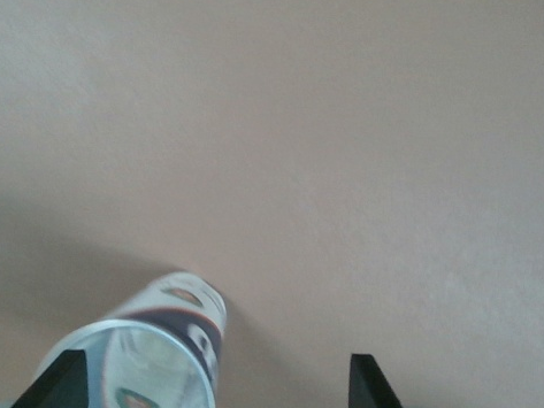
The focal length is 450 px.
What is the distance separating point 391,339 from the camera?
39.3 centimetres

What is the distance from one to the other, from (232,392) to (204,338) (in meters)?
0.172

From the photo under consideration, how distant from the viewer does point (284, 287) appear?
38.9 centimetres

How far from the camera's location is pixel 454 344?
39.6 cm

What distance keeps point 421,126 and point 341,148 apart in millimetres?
75

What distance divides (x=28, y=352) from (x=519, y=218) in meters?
0.447

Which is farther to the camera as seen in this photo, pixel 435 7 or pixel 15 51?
pixel 435 7

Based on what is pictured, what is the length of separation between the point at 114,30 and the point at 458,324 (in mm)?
400

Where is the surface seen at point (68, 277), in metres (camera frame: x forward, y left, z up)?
(0.377, 0.177, -0.064)

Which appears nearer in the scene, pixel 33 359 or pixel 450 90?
pixel 33 359

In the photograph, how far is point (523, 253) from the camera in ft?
1.325

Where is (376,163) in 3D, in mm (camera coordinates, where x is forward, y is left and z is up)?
(399, -92, 35)

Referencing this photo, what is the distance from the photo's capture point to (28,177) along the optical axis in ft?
1.243

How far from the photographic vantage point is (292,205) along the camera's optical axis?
393mm

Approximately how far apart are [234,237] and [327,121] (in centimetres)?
13.1

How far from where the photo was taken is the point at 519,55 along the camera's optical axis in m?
0.412

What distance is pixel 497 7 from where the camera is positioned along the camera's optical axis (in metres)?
0.413

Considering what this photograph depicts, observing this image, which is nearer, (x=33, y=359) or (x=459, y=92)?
(x=33, y=359)

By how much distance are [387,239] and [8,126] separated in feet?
1.142

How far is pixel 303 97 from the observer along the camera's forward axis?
15.67 inches

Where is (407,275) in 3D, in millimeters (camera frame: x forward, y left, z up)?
(396, -118, -63)
